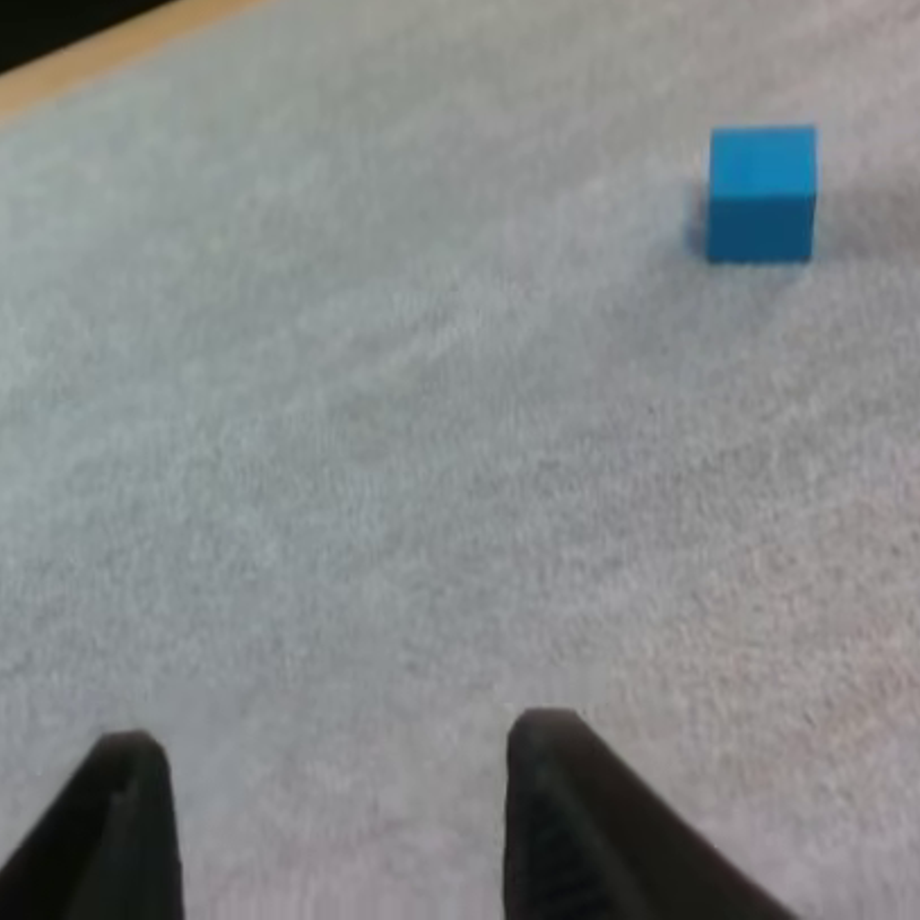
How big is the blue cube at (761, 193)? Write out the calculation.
Physical size ≈ 5.3 cm
Endpoints: (761, 129), (761, 261)
Apparent size = 261 - 129 = 132 px
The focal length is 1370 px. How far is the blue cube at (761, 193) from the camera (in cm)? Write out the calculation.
Distance = focal length × physical size / apparent size = 1370 × 5.3 / 132 = 55.0 cm
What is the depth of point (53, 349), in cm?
65.5
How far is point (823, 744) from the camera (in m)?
0.440
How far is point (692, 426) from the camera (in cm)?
53.0
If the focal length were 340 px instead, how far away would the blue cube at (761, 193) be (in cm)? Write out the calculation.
Distance = focal length × physical size / apparent size = 340 × 5.3 / 132 = 13.7 cm
